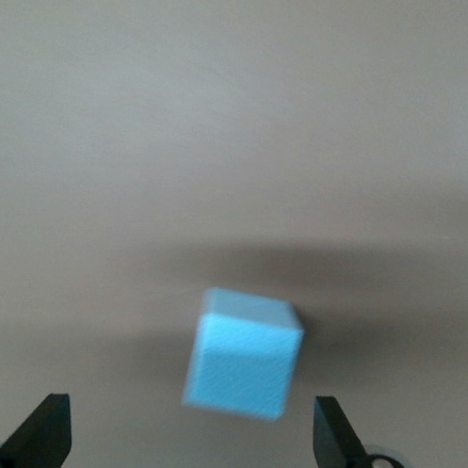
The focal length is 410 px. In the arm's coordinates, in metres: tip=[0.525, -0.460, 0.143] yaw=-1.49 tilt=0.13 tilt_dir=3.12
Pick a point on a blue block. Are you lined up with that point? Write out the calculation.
Blue block: pixel (248, 339)
Going straight down, the gripper lands at: (202, 333)
Error right in the picture ≈ 0.026 m
Error up in the picture ≈ -0.003 m
Picture right, in the arm's axes = (cos(yaw), sin(yaw)) = (cos(-1.49), sin(-1.49)) = (0.081, -0.997)
Picture up, in the arm's axes = (-sin(yaw), cos(yaw)) = (0.997, 0.081)
Move = error right × picture right + error up × picture up = 0.026 × (0.081, -0.997) + (-0.003) × (0.997, 0.081) = (-0.001, -0.026) m
Goal = tip + move = (0.525, -0.460) + (-0.001, -0.026) = (0.524, -0.486) m
Length of the move = √((-0.001)² + (-0.026)²) = 0.026 m
Lined up (within 0.02 m)? 0.026 ≥ 0.02, so no
